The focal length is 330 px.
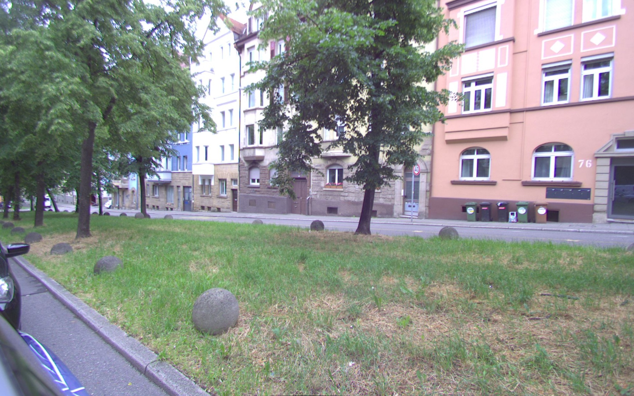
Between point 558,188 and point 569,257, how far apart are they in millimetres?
11202

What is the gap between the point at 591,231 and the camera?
11.6 meters

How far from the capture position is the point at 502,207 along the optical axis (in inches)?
597

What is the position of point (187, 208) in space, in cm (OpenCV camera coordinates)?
(-1397, 125, 3701)

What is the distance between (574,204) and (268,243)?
1329 cm

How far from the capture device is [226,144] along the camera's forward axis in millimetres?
31449

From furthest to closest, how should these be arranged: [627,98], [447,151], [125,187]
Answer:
[125,187]
[447,151]
[627,98]

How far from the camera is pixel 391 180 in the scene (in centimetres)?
796

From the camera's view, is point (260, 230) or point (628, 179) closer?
point (260, 230)

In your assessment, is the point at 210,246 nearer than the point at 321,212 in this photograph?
Yes

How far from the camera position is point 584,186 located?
44.8 ft

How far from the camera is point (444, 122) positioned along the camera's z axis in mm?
8209

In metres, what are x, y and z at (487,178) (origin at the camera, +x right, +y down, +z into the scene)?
(8.69, -0.90, 16.36)

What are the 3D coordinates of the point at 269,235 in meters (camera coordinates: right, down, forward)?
(-1.19, 1.04, 9.22)

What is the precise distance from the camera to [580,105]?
45.1 ft

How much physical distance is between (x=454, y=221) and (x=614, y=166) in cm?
641

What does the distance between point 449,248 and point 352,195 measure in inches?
592

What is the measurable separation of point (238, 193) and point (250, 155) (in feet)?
13.2

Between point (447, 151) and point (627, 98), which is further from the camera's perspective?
point (447, 151)

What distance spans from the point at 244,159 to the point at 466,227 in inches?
775

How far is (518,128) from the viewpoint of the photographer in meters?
15.2

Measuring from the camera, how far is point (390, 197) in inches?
774

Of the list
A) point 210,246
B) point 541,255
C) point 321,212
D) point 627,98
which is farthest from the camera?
point 321,212
